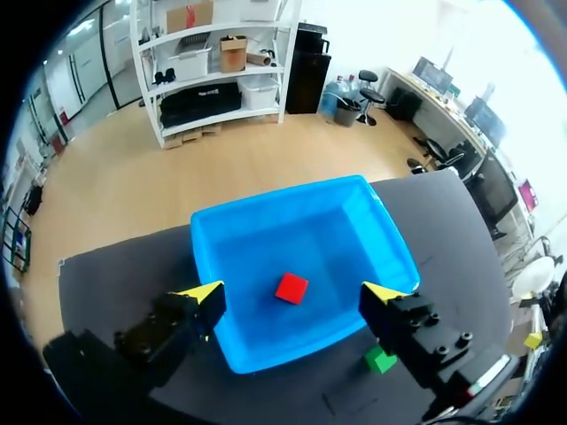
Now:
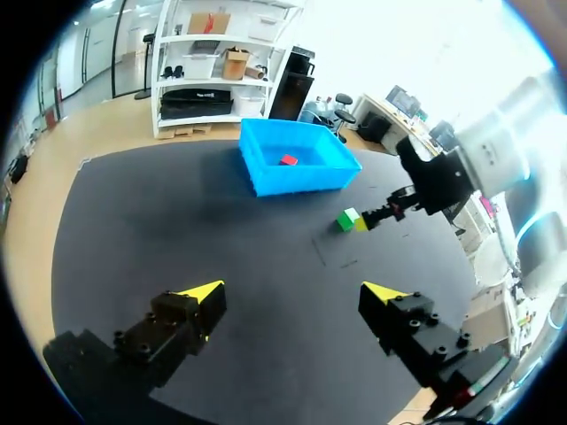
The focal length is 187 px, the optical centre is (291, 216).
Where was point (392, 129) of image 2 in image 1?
[423, 106]
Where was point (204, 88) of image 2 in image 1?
[206, 85]
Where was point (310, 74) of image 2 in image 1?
[325, 52]
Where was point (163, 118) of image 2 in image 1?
[166, 126]
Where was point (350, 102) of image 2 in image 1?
[375, 79]
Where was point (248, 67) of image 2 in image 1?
[250, 54]
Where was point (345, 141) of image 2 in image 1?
[374, 124]
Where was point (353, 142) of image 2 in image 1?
[382, 122]
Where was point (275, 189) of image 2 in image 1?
[272, 344]
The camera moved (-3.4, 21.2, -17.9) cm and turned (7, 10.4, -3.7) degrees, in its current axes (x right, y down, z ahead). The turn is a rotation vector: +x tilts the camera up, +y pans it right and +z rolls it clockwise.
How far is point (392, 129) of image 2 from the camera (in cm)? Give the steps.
Same point in image 1: (423, 106)
Lens distortion: too large to triangulate
Estimated depth ~ 255.4 cm
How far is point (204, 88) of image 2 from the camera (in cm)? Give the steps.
Same point in image 1: (206, 85)
Lens distortion: too large to triangulate
Estimated depth ~ 139.4 cm
